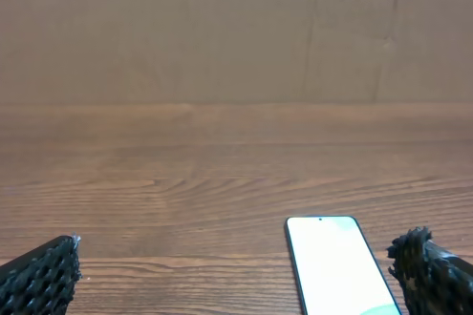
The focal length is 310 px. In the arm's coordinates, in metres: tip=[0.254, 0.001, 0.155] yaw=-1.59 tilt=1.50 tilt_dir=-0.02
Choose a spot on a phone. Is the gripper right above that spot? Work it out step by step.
Phone: pixel (342, 287)
Where the gripper would land: below the image
Offset right in the image ≈ 0.098 m
Offset up in the image ≈ 0.099 m
Image right, in the arm's axes = (cos(yaw), sin(yaw)) = (cos(-1.59), sin(-1.59)) = (-0.019, -1.000)
Image up, in the arm's axes = (-sin(yaw), cos(yaw)) = (1.000, -0.019)
Move = offset right * image right + offset up * image up = 0.098 * (-0.019, -1.000) + 0.099 * (1.000, -0.019) = (0.097, -0.100) m
Goal = tip + move = (0.254, 0.001) + (0.097, -0.100) = (0.351, -0.099) m
Length of the move = sqrt(0.097^2 + (-0.100)^2) = 0.139 m
Lined up (within 0.02 m)? 0.139 >= 0.02, so no
